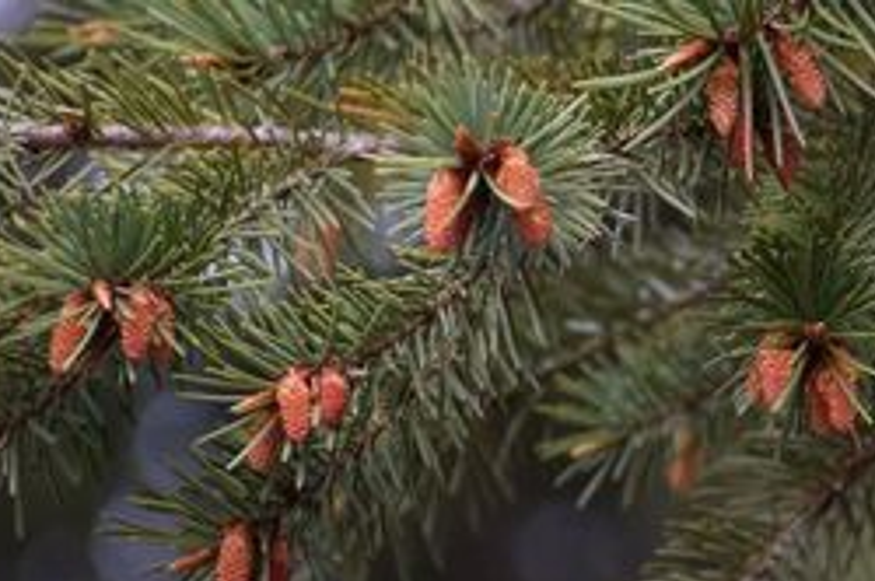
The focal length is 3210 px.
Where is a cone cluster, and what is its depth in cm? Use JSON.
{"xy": [743, 96], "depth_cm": 51.3}
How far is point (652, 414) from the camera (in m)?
0.647
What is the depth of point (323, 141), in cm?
54.5
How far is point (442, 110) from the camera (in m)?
0.498
